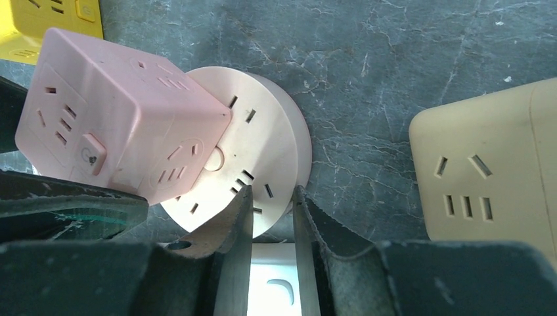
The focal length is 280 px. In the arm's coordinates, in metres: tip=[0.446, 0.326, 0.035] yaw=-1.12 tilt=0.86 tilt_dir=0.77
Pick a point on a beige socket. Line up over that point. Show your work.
Beige socket: at (492, 170)
Where the gripper would land: (274, 190)
Offset right in the image ≈ 0.086 m
Offset up in the image ≈ 0.019 m
Image right, in the arm's axes = (cos(yaw), sin(yaw)) = (cos(-1.12), sin(-1.12)) = (0.436, -0.900)
Image up, in the arm's axes = (-sin(yaw), cos(yaw)) = (0.900, 0.436)
Move = offset right × image right + offset up × image up = 0.086 × (0.436, -0.900) + 0.019 × (0.900, 0.436) = (0.055, -0.069) m
Goal = tip + move = (0.446, 0.326) + (0.055, -0.069) = (0.501, 0.257) m
Length of the move = √(0.055² + (-0.069)²) = 0.088 m
Lined up before moving (within 0.02 m)? 0.088 ≥ 0.02, so no
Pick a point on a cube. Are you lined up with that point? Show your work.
Cube: at (118, 125)
Where the gripper would land: (274, 190)
Offset right in the image ≈ -0.037 m
Offset up in the image ≈ 0.032 m
Image right, in the arm's axes = (cos(yaw), sin(yaw)) = (cos(-1.12), sin(-1.12)) = (0.436, -0.900)
Image up, in the arm's axes = (-sin(yaw), cos(yaw)) = (0.900, 0.436)
Move = offset right × image right + offset up × image up = -0.037 × (0.436, -0.900) + 0.032 × (0.900, 0.436) = (0.013, 0.047) m
Goal = tip + move = (0.446, 0.326) + (0.013, 0.047) = (0.459, 0.373) m
Length of the move = √(0.013² + 0.047²) = 0.049 m
Lined up (within 0.02 m)? 0.049 ≥ 0.02, so no
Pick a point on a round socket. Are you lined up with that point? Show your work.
Round socket: at (269, 138)
Where the gripper would land: (274, 190)
Offset right in the image ≈ -0.001 m
Offset up in the image ≈ 0.027 m
Image right, in the arm's axes = (cos(yaw), sin(yaw)) = (cos(-1.12), sin(-1.12)) = (0.436, -0.900)
Image up, in the arm's axes = (-sin(yaw), cos(yaw)) = (0.900, 0.436)
Move = offset right × image right + offset up × image up = -0.001 × (0.436, -0.900) + 0.027 × (0.900, 0.436) = (0.024, 0.013) m
Goal = tip + move = (0.446, 0.326) + (0.024, 0.013) = (0.470, 0.339) m
Length of the move = √(0.024² + 0.013²) = 0.027 m
Lined up (within 0.02 m)? 0.027 ≥ 0.02, so no
